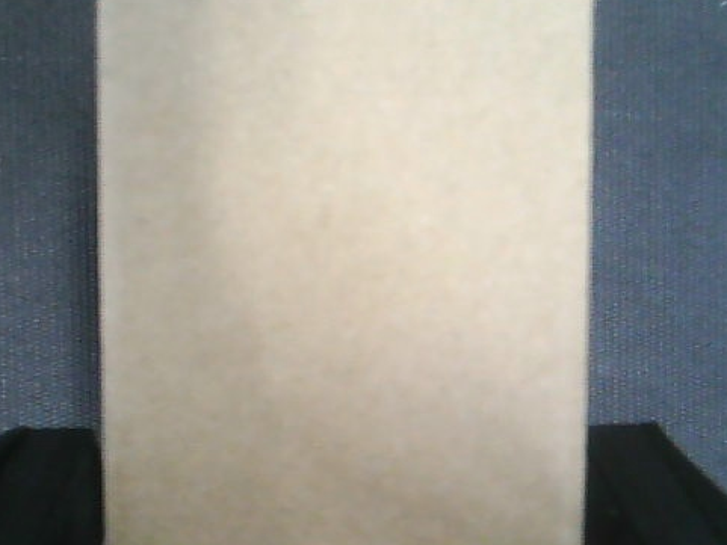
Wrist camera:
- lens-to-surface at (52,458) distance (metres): 0.089
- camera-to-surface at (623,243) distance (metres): 0.249
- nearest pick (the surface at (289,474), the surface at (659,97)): surface at (289,474)
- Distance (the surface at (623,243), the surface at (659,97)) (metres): 0.049
